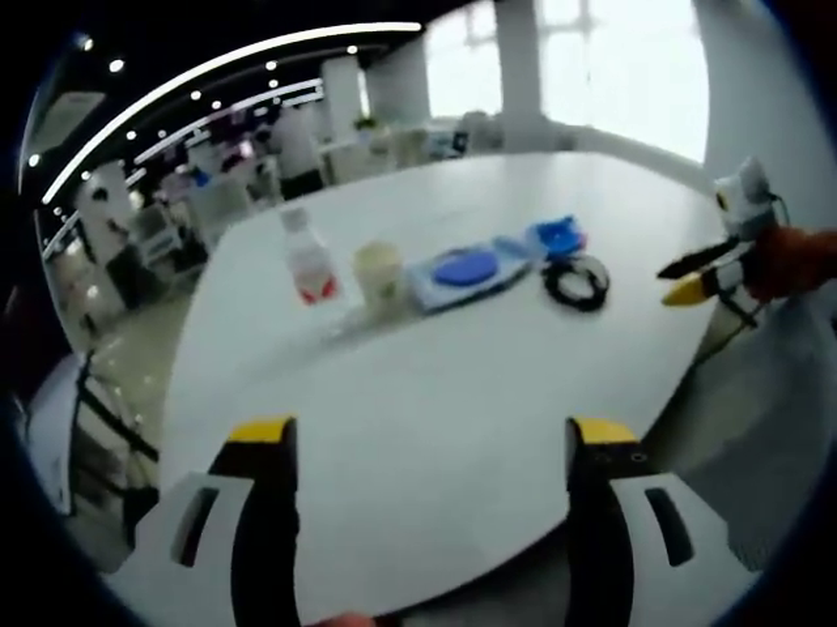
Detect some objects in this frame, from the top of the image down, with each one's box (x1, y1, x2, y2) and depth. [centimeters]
1. green potted plant: [354, 115, 379, 132]; 289.2 cm
2. white chair: [187, 174, 251, 252]; 168.6 cm
3. clear plastic bottle: [280, 206, 341, 306]; 28.1 cm
4. blue plastic object: [526, 216, 586, 257]; 47.8 cm
5. paper cup: [353, 242, 404, 317]; 33.1 cm
6. blue plastic object: [433, 248, 498, 287]; 42.7 cm
7. black cable coil: [541, 255, 611, 312]; 40.3 cm

